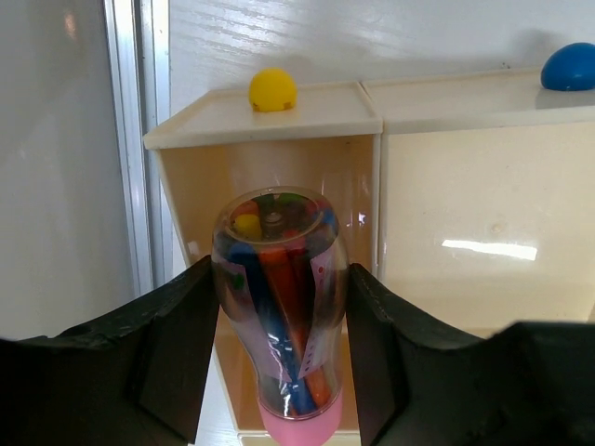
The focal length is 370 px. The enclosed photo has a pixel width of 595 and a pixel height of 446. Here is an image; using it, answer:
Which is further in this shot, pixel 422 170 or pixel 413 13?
pixel 422 170

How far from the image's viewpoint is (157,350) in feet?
0.27

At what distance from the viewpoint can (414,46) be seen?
0.532 feet

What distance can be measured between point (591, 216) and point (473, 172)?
7.4 centimetres

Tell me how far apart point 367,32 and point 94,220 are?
0.18 metres

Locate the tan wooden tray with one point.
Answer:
(279, 116)

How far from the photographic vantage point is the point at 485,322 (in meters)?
0.24

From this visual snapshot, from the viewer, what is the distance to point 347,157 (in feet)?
0.60

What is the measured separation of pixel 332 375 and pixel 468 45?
0.15 metres

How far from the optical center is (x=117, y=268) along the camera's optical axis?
25.2 centimetres

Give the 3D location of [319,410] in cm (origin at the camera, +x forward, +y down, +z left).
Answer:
(14.1, 7.1, -0.8)

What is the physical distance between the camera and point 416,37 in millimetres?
160

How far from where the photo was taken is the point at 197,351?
11.3cm

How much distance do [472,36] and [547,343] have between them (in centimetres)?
16.5

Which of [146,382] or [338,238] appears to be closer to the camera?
[146,382]

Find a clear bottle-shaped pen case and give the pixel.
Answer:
(279, 298)

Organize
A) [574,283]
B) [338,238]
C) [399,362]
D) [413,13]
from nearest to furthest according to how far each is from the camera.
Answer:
[399,362]
[338,238]
[413,13]
[574,283]

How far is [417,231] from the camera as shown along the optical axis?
207 millimetres

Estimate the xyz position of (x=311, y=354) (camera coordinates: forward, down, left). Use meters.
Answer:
(0.128, 0.045, -0.005)
